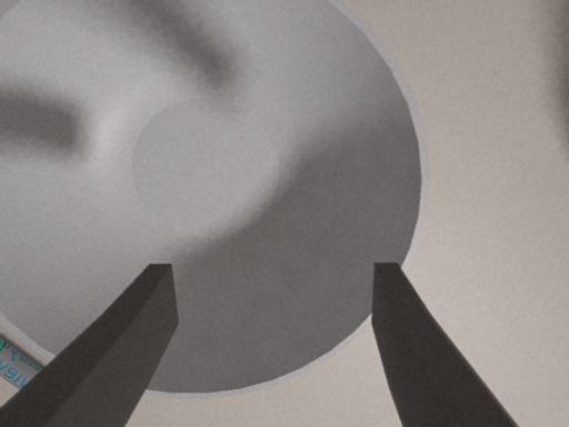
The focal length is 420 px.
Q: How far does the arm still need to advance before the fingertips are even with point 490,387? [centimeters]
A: 10.2
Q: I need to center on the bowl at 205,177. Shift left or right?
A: left
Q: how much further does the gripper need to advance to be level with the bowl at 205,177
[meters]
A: 0.062
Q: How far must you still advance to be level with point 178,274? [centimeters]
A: 5.6
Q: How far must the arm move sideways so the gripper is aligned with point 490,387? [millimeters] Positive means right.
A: 128
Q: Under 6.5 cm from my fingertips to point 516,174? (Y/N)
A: N
